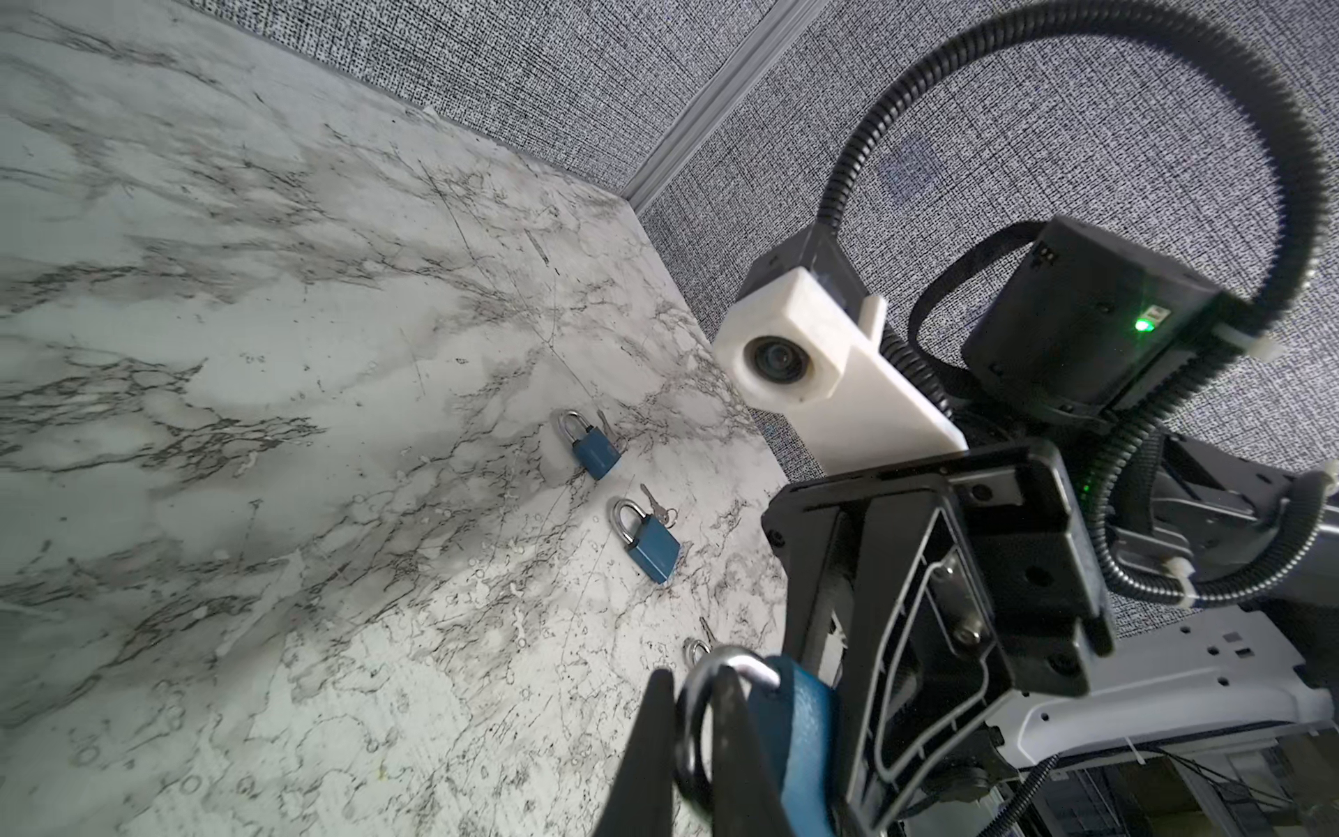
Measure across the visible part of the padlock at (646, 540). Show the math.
Physical size ≈ 7.3 cm
Edge pixels: (614, 503), (673, 571)
Apparent size = sqrt((673 - 614)^2 + (571 - 503)^2) = 90 px
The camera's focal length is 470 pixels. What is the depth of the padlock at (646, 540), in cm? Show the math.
Depth = focal length * physical size / apparent size = 470 * 7.3 / 90 = 38.1 cm
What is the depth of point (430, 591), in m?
0.26
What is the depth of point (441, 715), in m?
0.24
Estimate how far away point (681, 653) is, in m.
0.38
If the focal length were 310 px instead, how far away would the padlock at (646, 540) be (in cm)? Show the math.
Depth = focal length * physical size / apparent size = 310 * 7.3 / 90 = 25.1 cm
